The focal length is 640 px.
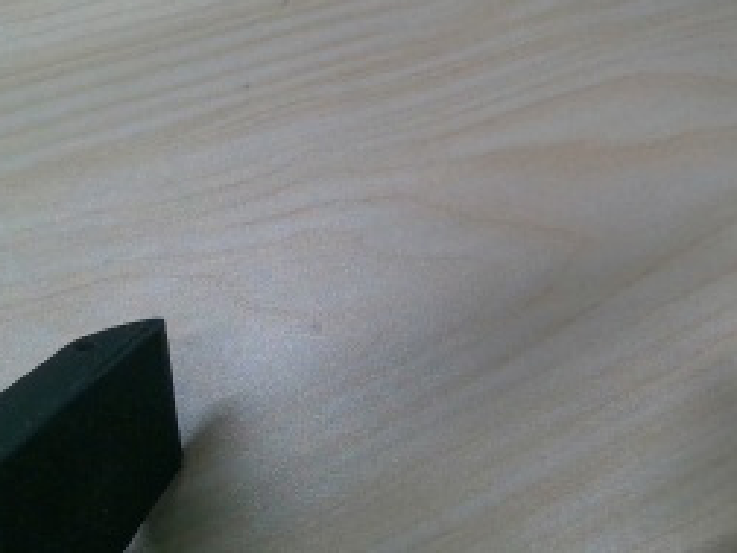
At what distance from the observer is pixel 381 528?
0.131 metres

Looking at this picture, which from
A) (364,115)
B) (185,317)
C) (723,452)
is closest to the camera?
(723,452)

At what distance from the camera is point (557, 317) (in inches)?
6.03

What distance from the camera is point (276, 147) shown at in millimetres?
186

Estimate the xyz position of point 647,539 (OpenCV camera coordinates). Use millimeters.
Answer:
(58, 55, 125)

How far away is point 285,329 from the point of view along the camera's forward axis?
157 millimetres

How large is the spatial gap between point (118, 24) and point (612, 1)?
16.4 cm

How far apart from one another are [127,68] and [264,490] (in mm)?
140

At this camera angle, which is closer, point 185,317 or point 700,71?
point 185,317

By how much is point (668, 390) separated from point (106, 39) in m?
0.198

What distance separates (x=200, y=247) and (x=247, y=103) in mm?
51

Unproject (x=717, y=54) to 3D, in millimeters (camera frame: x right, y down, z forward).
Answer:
(111, -71, 194)

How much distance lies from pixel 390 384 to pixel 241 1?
0.145 meters

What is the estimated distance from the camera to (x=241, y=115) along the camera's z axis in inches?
7.60

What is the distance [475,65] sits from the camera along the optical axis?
0.648ft

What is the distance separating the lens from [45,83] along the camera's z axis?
0.672 feet

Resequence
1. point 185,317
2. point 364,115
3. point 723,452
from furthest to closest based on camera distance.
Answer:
point 364,115, point 185,317, point 723,452

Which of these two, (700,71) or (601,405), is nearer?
(601,405)

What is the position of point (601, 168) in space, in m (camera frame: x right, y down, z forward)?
(0.066, -0.030, 0.175)

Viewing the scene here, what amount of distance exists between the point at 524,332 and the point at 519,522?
4.5 centimetres

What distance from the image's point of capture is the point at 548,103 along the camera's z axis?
0.616ft

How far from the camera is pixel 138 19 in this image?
218mm

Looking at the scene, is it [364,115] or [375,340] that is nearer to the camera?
[375,340]
